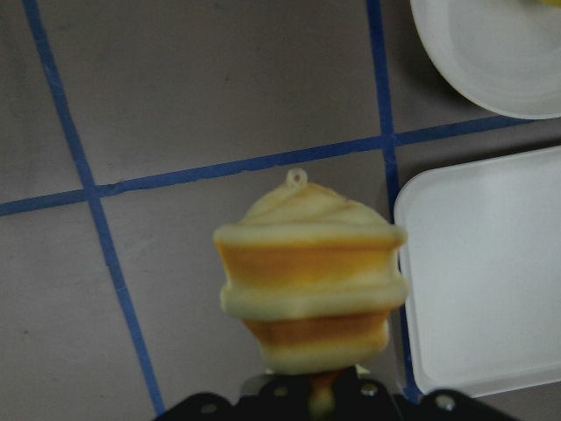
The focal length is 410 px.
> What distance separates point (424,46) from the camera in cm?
27.8 cm
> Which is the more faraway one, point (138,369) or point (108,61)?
point (138,369)
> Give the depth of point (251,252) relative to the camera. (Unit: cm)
10.5 cm
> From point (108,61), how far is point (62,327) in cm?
22.9 cm
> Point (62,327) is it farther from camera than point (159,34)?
yes
